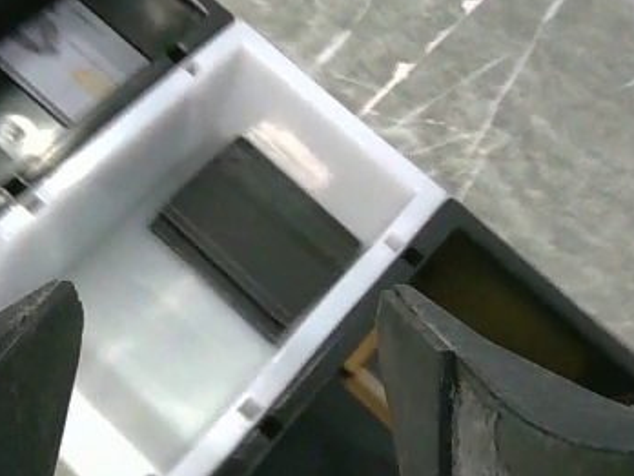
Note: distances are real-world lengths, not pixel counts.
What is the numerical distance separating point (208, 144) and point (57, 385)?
23.1 centimetres

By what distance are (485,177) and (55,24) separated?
9.84 inches

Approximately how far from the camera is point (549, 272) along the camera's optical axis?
39.8 cm

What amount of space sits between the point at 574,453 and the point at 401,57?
385mm

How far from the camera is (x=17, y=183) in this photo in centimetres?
26.4

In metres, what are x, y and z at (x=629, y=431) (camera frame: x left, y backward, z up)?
(-0.031, -0.075, -0.019)

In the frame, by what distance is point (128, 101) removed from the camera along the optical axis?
0.287m

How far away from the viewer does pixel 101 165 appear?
27.4 cm

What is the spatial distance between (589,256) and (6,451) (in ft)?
1.191

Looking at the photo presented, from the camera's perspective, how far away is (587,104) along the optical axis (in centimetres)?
44.7

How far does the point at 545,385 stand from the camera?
0.308ft

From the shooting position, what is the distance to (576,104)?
17.52 inches

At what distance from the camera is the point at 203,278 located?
34.7 cm

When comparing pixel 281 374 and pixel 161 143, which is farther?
pixel 161 143

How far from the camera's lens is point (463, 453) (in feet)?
0.309

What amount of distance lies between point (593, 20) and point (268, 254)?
280 mm

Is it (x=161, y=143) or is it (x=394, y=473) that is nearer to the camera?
(x=161, y=143)

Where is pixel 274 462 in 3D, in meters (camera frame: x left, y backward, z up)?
(0.020, -0.325, -0.100)

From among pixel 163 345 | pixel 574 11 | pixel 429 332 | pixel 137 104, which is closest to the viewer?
pixel 429 332

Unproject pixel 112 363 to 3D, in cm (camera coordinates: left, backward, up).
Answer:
(9.4, -32.3, -5.7)

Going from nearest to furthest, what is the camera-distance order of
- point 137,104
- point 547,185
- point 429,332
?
point 429,332, point 137,104, point 547,185

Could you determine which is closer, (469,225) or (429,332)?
(429,332)

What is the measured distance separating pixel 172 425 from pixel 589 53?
341mm
